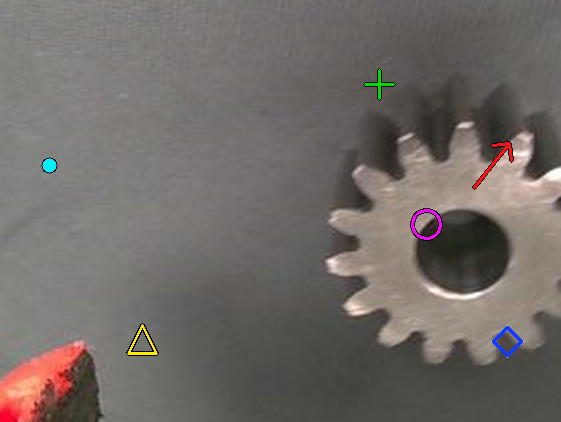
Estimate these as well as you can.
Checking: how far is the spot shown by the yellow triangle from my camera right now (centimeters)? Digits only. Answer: 16.0
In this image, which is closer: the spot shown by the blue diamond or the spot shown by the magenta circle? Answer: spot shown by the magenta circle
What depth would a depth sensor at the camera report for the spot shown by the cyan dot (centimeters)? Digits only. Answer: 14.5
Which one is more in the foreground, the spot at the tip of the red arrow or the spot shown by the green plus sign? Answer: spot at the tip of the red arrow
